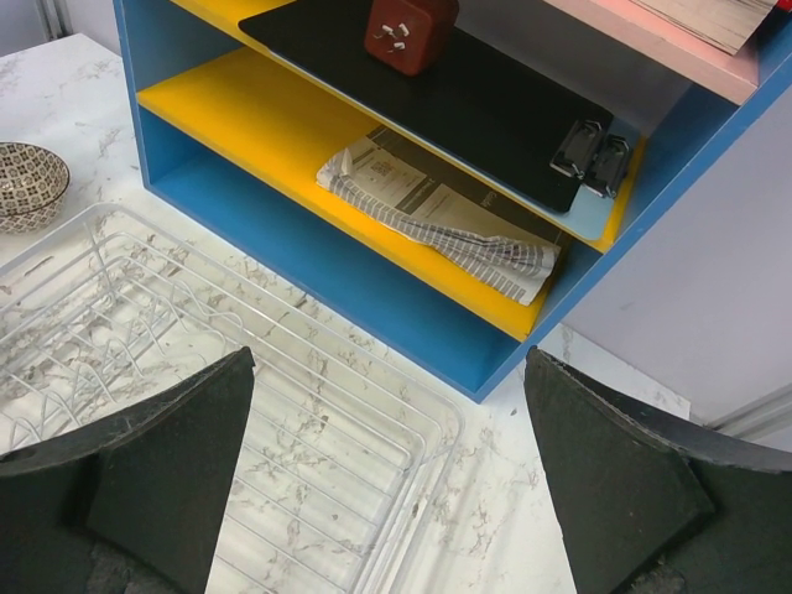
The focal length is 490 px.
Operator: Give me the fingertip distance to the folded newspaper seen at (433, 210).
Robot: roughly 38.3 centimeters
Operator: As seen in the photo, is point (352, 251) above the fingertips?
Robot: yes
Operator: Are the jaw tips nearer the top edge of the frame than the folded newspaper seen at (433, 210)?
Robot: no
